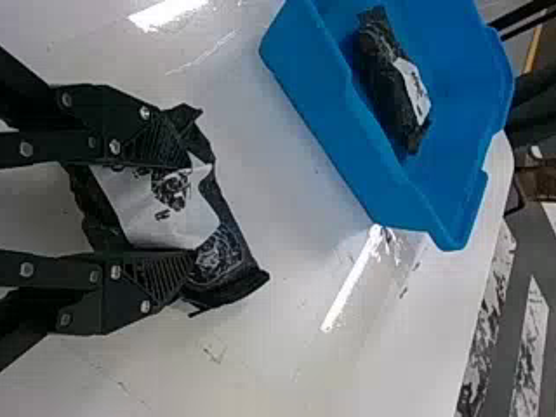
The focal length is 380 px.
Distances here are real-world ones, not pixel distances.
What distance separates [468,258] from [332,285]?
224mm

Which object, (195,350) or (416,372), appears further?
(416,372)

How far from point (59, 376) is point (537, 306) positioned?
294.5cm

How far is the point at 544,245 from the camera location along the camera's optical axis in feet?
8.879

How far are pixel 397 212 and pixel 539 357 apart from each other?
8.762 feet

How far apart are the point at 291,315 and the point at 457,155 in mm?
245

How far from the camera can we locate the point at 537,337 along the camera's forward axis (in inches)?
90.16

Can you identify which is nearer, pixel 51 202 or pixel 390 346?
pixel 51 202

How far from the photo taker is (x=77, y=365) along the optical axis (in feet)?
0.564

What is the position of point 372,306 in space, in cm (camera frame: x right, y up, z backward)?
(7.6, -7.8, -29.5)

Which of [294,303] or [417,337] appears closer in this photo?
[294,303]

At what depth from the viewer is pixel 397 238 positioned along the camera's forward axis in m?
0.330

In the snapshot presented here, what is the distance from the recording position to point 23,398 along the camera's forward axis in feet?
0.525

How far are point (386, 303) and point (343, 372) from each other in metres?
0.073

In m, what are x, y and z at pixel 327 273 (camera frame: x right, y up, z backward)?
(0.036, -0.047, -0.272)

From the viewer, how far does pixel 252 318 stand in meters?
0.228

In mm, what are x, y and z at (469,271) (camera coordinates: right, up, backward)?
(216, -71, -406)

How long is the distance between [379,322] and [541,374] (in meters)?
2.661

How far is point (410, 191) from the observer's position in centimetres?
27.2

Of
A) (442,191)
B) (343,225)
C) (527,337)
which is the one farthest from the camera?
(527,337)

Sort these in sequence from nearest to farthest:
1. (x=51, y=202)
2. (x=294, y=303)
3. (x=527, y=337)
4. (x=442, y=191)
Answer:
(x=51, y=202) < (x=294, y=303) < (x=442, y=191) < (x=527, y=337)

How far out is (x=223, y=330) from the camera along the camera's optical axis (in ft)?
0.707

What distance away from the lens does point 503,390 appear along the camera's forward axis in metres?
1.892
